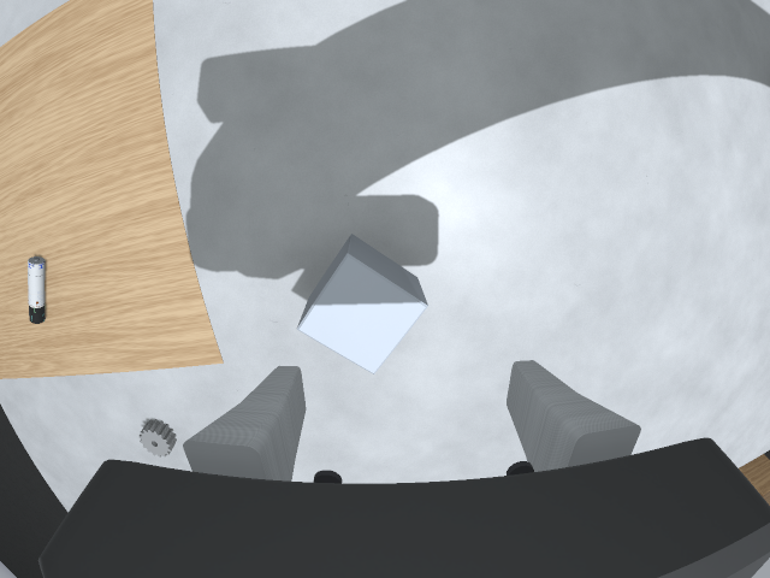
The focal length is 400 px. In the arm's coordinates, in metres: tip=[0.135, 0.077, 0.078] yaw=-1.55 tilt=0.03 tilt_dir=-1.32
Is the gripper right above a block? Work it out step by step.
Block: pixel (362, 305)
Spot straight below the gripper: (392, 294)
Gap right in the picture ≈ -0.014 m
Gap up in the picture ≈ -0.005 m
Picture right, in the arm's axes = (cos(yaw), sin(yaw)) = (cos(-1.55), sin(-1.55)) = (0.021, -1.000)
Picture up, in the arm's axes = (-sin(yaw), cos(yaw)) = (1.000, 0.021)
Move = gap right · picture right + gap up · picture up = -0.014 · (0.021, -1.000) + (-0.005) · (1.000, 0.021) = (-0.005, 0.014) m
Target = tip + move = (0.135, 0.077) + (-0.005, 0.014) = (0.130, 0.091) m
Distance to move = √((-0.005)² + 0.014²) = 0.015 m
Lined up (within 0.02 m)? 0.015 < 0.02, so yes
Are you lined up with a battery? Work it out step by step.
Battery: pixel (36, 289)
Spot straight below the gripper: (392, 294)
Gap right in the picture ≈ -0.257 m
Gap up in the picture ≈ -0.003 m
Picture right, in the arm's axes = (cos(yaw), sin(yaw)) = (cos(-1.55), sin(-1.55)) = (0.021, -1.000)
Picture up, in the arm's axes = (-sin(yaw), cos(yaw)) = (1.000, 0.021)
Move = gap right · picture right + gap up · picture up = -0.257 · (0.021, -1.000) + (-0.003) · (1.000, 0.021) = (-0.008, 0.257) m
Target = tip + move = (0.135, 0.077) + (-0.008, 0.257) = (0.127, 0.334) m
Distance to move = √((-0.008)² + 0.257²) = 0.257 m
Lined up (within 0.02 m)? 0.257 ≥ 0.02, so no
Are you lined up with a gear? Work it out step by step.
Gear: pixel (158, 437)
Spot straight below the gripper: (392, 294)
Gap right in the picture ≈ -0.177 m
Gap up in the picture ≈ -0.124 m
Picture right, in the arm's axes = (cos(yaw), sin(yaw)) = (cos(-1.55), sin(-1.55)) = (0.021, -1.000)
Picture up, in the arm's axes = (-sin(yaw), cos(yaw)) = (1.000, 0.021)
Move = gap right · picture right + gap up · picture up = -0.177 · (0.021, -1.000) + (-0.124) · (1.000, 0.021) = (-0.128, 0.174) m
Target = tip + move = (0.135, 0.077) + (-0.128, 0.174) = (0.007, 0.251) m
Distance to move = √((-0.128)² + 0.174²) = 0.216 m
Lined up (within 0.02 m)? 0.216 ≥ 0.02, so no
